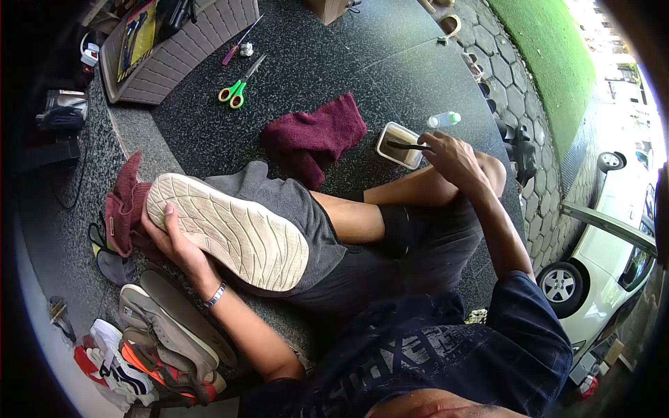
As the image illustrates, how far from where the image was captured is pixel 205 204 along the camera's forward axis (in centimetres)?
23.8

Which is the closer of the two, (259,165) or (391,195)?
(259,165)

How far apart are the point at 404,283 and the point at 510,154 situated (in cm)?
91.4

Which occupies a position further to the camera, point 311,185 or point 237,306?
point 311,185

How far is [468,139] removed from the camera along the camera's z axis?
2.244ft

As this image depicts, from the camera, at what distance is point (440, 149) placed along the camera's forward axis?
1.153 ft

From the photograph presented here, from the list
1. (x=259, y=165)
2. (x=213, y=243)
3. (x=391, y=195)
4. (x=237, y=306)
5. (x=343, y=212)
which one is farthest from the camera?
(x=391, y=195)

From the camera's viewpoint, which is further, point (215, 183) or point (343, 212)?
point (343, 212)

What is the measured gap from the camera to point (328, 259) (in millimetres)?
366

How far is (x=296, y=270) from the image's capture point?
0.315 m

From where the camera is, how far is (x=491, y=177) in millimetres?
396

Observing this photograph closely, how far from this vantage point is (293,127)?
41.0 cm

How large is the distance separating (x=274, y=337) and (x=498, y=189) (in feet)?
1.869

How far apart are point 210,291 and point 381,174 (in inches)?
17.11

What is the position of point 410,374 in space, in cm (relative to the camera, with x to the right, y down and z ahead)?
(7.1, 16.9, 17.3)

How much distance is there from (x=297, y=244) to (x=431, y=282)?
0.918 ft

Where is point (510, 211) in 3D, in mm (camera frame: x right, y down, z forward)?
(825, -17, 816)

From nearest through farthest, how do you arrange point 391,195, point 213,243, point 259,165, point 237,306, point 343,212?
point 213,243 → point 237,306 → point 259,165 → point 343,212 → point 391,195

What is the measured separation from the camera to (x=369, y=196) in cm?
45.4

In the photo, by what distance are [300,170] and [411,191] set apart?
0.237m

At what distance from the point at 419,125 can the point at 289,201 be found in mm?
532

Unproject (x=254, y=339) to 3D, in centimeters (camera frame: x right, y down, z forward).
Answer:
(-14.9, 21.1, 29.6)

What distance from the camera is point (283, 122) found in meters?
0.405
